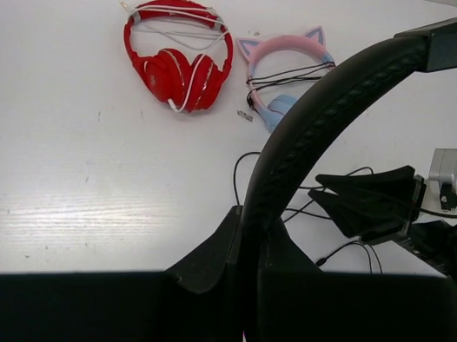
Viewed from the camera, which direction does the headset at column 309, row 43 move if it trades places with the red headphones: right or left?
left

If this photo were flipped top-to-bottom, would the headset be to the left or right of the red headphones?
right

